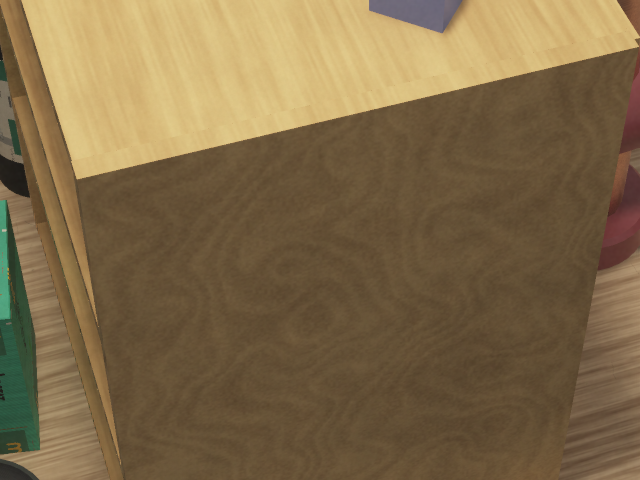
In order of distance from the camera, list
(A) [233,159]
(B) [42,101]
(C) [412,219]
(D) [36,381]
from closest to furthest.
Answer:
(A) [233,159] → (C) [412,219] → (B) [42,101] → (D) [36,381]

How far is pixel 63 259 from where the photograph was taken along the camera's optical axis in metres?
1.155

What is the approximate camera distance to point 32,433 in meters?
1.220

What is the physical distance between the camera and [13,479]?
3.943 ft

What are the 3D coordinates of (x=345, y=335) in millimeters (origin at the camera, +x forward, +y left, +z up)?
(993, -14, -54)

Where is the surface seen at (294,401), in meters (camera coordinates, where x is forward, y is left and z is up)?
(1.026, 0.015, -0.094)

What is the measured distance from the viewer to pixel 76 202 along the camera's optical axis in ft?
3.294

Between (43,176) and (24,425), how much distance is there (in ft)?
0.563

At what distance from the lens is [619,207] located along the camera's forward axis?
1.334m

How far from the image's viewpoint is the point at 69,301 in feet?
4.286

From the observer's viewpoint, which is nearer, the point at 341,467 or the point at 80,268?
the point at 80,268

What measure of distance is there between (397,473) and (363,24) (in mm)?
344

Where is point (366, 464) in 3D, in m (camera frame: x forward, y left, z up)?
(1.104, -0.029, -0.141)

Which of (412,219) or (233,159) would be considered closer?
(233,159)

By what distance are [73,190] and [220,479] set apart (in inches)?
7.81

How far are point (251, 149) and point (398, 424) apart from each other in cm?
28.8

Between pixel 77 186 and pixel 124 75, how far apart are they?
0.230 ft

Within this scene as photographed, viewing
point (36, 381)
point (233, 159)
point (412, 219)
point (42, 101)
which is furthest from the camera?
point (36, 381)

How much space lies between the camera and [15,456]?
1234 millimetres

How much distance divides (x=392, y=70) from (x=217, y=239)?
0.404ft

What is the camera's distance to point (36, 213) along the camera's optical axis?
1346mm

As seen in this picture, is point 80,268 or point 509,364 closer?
point 80,268

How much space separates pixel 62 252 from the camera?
115.8 centimetres
